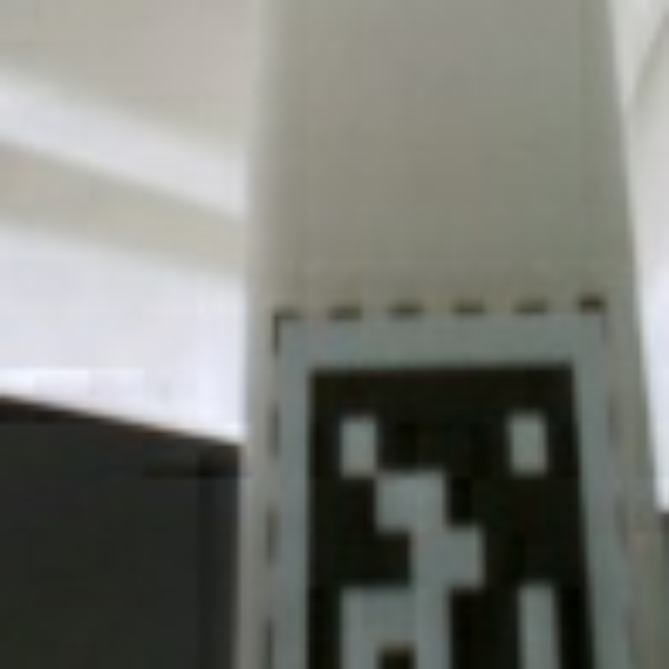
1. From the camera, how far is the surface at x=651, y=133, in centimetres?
12.0
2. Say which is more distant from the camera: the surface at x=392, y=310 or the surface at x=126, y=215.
surface at x=126, y=215
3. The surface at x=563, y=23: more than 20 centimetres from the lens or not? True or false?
false
